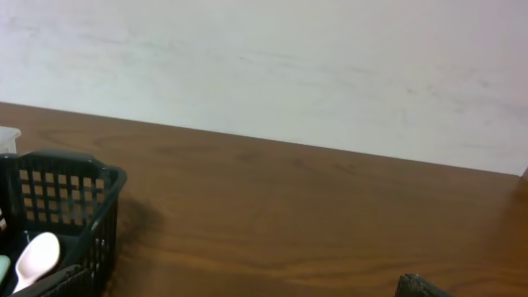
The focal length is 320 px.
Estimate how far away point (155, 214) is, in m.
0.388
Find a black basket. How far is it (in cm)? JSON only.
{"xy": [31, 194], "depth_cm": 30.9}
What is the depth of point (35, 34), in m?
0.525
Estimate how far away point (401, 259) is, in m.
0.375
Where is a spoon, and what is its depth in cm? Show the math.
Location: (38, 259)
Edges: (18, 278), (57, 239)
Size in pixels = sqrt((57 - 18)^2 + (278 - 239)^2) = 55 px
True size: about 4.7 cm
Depth = focal length * true size / size in pixels = 320 * 4.7 / 55 = 27.3 cm
